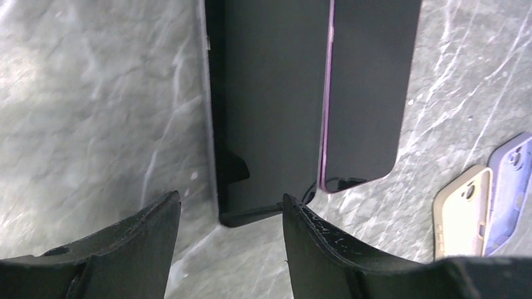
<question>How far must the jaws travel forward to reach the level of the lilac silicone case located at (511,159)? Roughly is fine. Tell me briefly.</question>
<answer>Still 13 centimeters.</answer>
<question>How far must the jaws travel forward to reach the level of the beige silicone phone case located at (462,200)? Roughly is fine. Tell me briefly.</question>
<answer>8 centimeters more.</answer>
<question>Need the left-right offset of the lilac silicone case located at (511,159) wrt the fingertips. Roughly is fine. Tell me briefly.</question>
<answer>Estimate: 31 centimeters to the right.</answer>
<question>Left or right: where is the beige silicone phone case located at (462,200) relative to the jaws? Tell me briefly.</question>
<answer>Right, I think.</answer>
